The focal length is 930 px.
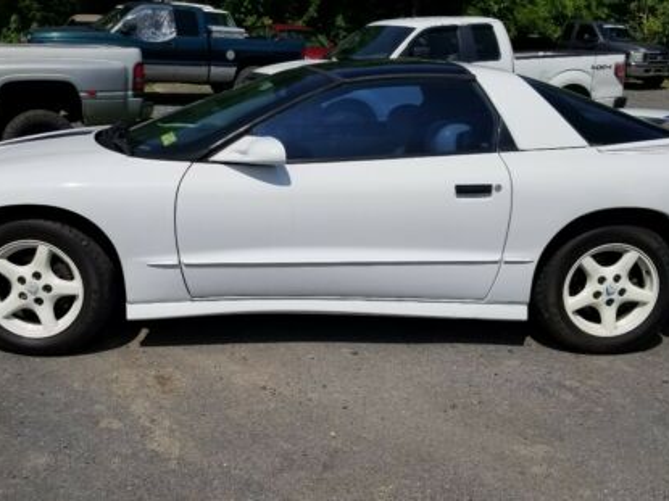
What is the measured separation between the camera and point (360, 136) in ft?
13.9

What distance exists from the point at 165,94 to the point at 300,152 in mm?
12725

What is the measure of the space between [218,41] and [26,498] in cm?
1290

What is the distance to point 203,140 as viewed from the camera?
4.17m

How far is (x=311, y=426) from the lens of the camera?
3.58 metres

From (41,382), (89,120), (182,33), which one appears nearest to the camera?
(41,382)

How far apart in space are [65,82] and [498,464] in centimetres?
613

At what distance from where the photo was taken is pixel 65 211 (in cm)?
401

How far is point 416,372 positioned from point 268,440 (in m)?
0.93

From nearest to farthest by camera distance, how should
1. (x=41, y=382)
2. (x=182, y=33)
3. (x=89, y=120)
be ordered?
(x=41, y=382)
(x=89, y=120)
(x=182, y=33)

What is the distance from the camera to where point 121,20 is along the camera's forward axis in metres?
14.9

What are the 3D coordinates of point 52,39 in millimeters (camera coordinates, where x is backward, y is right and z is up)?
(-13270, -4067, 3045)

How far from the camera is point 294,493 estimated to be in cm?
310

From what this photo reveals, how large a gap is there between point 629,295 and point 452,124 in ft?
3.79

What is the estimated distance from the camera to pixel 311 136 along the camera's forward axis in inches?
165

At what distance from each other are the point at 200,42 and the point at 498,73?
438 inches

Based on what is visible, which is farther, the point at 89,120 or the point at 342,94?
the point at 89,120

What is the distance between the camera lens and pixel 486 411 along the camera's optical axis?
3.77 metres

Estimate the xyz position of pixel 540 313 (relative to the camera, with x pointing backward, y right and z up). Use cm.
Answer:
(-440, 97, -30)

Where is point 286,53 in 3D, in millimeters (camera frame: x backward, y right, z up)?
(-15497, -809, 3282)

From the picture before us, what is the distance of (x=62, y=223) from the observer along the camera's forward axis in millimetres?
4034

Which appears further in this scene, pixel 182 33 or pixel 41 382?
pixel 182 33
